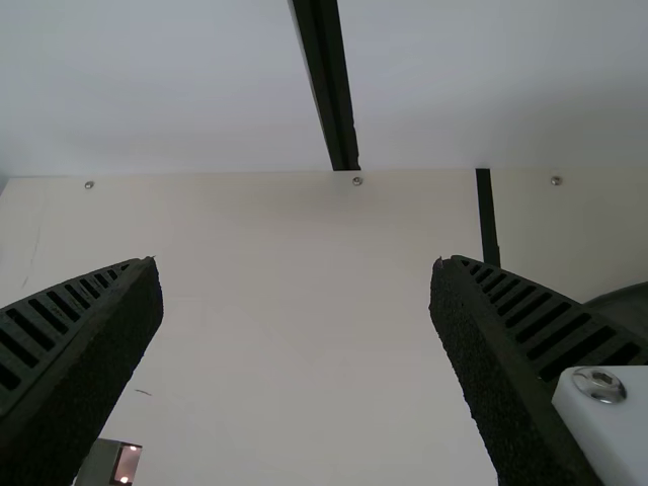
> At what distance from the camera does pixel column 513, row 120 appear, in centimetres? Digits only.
45.0
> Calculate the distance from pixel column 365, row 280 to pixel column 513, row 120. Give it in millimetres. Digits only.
253
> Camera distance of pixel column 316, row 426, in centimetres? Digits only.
43.0
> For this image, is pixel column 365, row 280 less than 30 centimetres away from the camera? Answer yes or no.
No
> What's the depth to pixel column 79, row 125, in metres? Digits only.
0.535
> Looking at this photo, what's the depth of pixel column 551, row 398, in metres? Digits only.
0.065
